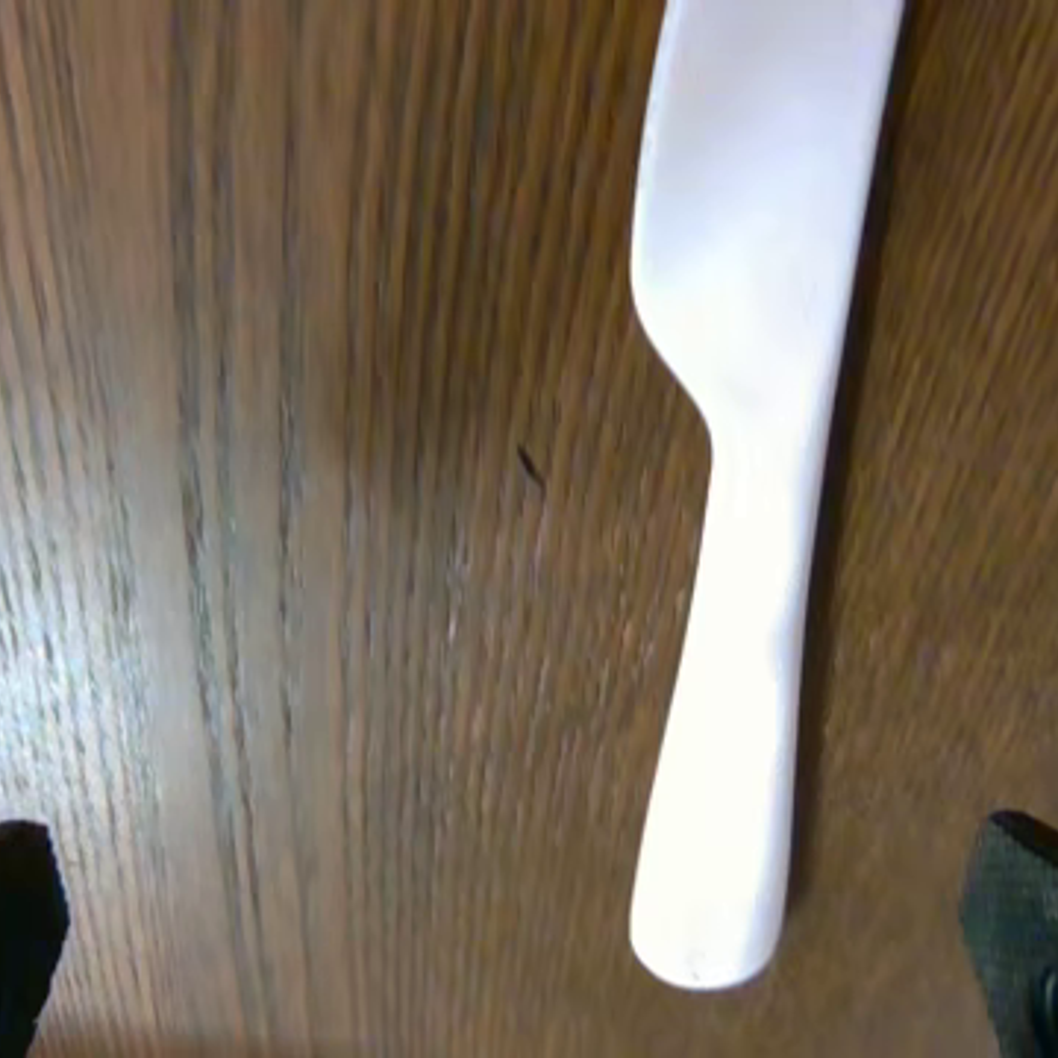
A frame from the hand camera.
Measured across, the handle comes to 15 millimetres.
